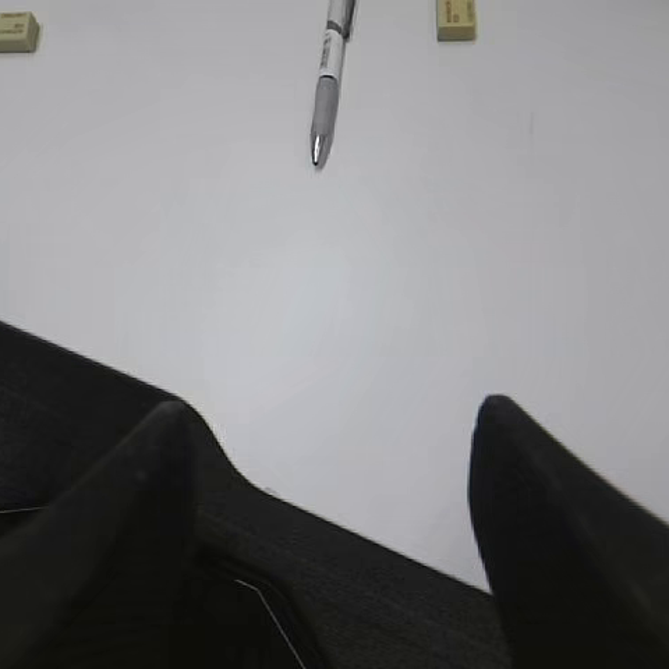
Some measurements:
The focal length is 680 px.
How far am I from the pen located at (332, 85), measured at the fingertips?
Roughly 30.3 cm

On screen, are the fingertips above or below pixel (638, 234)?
Below

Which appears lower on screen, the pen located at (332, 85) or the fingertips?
The fingertips

